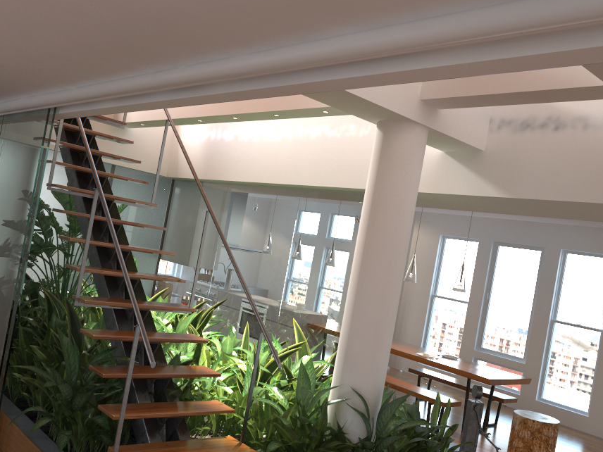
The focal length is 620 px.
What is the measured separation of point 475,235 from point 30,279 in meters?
6.56

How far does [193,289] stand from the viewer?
14.0ft

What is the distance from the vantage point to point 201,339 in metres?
4.00

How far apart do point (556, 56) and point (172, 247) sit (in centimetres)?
628

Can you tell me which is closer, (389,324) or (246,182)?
(389,324)

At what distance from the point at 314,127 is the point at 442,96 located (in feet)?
6.90

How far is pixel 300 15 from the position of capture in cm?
177

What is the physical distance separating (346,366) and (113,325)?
1.47 m

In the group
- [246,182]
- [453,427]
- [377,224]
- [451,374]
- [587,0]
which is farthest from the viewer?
[451,374]

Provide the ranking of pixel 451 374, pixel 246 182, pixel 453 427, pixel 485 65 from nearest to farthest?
pixel 485 65 < pixel 453 427 < pixel 246 182 < pixel 451 374

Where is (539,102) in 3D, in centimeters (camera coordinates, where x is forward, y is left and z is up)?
(336, -128, 67)

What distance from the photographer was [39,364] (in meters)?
4.13

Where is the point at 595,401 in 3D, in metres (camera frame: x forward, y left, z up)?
(7.95, -3.80, -2.27)

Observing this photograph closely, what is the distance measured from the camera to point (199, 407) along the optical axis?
3.64 metres

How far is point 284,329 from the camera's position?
5.69m

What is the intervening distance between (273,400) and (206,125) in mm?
3566

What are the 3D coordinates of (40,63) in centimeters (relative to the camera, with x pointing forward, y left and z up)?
(296, 122, 76)

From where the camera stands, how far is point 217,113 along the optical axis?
540 cm

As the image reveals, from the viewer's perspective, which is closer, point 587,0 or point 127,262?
point 587,0

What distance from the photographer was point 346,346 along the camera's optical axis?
12.4 ft

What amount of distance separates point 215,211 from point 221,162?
0.56 m

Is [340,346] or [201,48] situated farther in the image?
[340,346]

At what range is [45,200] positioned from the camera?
262 inches
